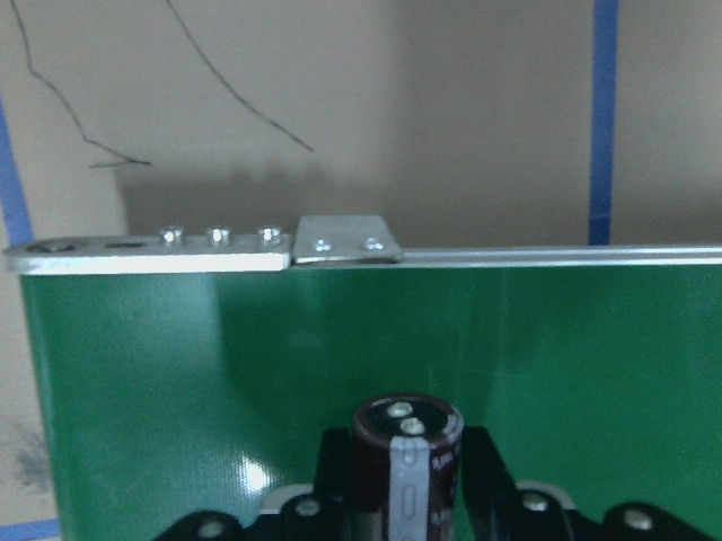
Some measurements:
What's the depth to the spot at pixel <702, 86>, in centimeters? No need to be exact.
22 centimeters
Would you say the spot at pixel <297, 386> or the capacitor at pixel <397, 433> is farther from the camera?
The spot at pixel <297, 386>
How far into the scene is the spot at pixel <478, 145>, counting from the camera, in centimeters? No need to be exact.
22 centimeters
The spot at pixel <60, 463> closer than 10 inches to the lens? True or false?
True
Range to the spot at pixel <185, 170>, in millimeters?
211 millimeters
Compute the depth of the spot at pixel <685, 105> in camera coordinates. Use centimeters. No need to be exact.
22 centimeters
